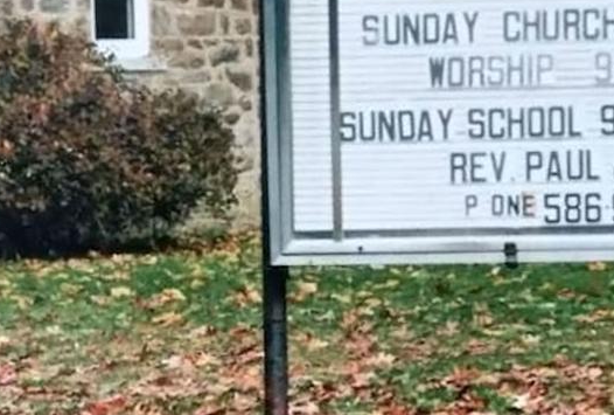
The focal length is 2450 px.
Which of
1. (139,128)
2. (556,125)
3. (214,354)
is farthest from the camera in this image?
(139,128)

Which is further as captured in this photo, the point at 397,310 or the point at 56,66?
the point at 56,66

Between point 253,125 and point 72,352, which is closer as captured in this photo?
point 72,352

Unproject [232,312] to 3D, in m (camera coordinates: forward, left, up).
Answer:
(14.97, 0.45, -0.64)

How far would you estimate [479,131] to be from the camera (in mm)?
6789

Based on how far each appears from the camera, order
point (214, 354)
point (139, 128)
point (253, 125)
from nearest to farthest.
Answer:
1. point (214, 354)
2. point (139, 128)
3. point (253, 125)

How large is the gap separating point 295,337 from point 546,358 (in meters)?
1.75

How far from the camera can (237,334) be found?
1393 centimetres

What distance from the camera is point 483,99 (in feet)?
22.3

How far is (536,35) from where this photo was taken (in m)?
6.77

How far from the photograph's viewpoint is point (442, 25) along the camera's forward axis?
6.79 metres

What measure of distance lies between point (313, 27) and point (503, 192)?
2.28 ft

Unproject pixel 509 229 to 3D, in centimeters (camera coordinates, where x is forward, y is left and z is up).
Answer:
(680, -56, -6)

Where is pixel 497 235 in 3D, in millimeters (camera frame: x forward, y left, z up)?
(6789, -526, -78)

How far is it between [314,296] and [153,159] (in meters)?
4.35

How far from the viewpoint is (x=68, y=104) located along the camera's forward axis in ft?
63.2

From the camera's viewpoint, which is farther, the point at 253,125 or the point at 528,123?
the point at 253,125

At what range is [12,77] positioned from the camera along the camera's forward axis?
1971 cm

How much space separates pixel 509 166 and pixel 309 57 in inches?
24.7

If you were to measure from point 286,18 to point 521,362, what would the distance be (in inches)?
230

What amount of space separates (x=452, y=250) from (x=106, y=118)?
12.8 meters

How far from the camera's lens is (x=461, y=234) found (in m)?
6.80

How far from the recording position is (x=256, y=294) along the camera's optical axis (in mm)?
15903
